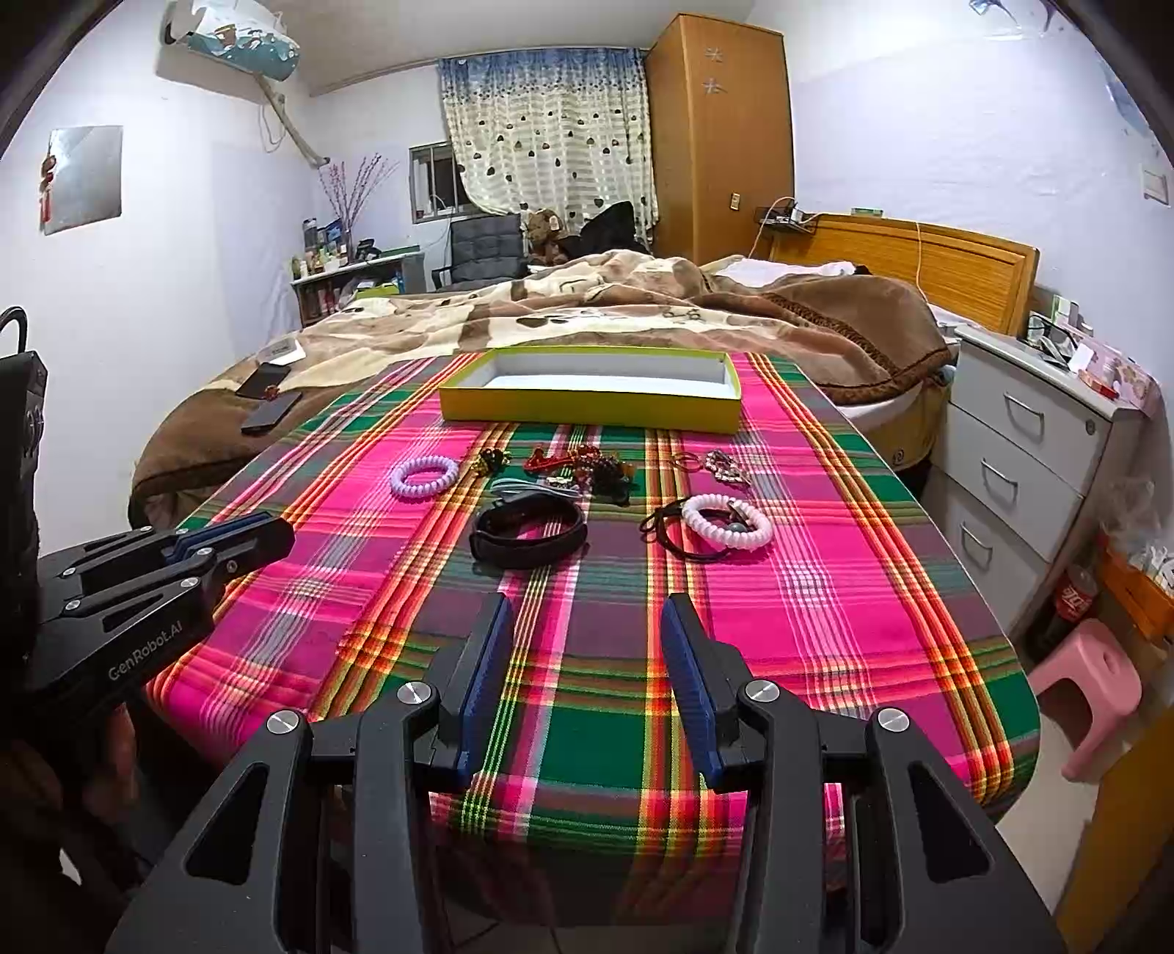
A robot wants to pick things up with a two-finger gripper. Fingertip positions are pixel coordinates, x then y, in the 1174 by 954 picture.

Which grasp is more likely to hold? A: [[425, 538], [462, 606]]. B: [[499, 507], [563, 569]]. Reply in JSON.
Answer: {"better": "B", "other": "misses"}

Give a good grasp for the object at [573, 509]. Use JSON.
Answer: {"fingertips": [[464, 567], [587, 508]]}

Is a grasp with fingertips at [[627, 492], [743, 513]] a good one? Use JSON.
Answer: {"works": false, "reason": "finger_hits_object"}

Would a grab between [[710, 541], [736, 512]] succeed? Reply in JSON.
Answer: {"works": false, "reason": "too_narrow"}

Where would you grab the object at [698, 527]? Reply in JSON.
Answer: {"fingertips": [[665, 515], [789, 536]]}

